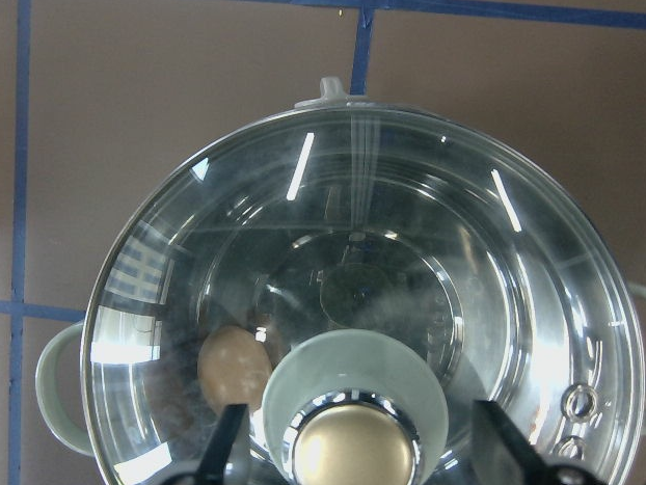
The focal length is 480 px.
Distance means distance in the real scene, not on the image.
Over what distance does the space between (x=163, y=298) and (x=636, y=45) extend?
327 millimetres

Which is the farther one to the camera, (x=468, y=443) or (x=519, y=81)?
(x=519, y=81)

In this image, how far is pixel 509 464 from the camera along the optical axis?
11.9cm

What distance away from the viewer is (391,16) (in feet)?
1.040

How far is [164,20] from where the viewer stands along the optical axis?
0.330 metres

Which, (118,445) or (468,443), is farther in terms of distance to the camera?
(468,443)

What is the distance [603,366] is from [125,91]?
1.089 ft

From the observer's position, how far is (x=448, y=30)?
31.5 cm

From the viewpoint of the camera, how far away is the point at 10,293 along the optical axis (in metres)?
0.364

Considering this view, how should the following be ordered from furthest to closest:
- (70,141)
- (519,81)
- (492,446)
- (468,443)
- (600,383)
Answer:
(70,141)
(519,81)
(468,443)
(600,383)
(492,446)

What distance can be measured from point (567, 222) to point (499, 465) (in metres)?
0.108

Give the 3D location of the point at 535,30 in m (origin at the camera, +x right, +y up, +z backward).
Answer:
(0.138, 0.138, -0.310)

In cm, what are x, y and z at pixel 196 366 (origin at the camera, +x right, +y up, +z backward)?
(-6.6, -6.5, -25.2)

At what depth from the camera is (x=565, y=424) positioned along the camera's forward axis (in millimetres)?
211

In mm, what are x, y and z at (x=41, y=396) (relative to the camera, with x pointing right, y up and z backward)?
(-138, -75, -235)

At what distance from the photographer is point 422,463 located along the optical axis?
151 mm

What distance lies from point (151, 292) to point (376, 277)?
12.2 cm

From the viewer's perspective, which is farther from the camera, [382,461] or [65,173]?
[65,173]

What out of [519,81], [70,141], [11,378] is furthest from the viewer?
[11,378]

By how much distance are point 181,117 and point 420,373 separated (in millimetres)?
254

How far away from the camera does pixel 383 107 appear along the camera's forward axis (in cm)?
20.4

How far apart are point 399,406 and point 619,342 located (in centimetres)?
10.5

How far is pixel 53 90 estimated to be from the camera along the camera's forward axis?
34.3 cm
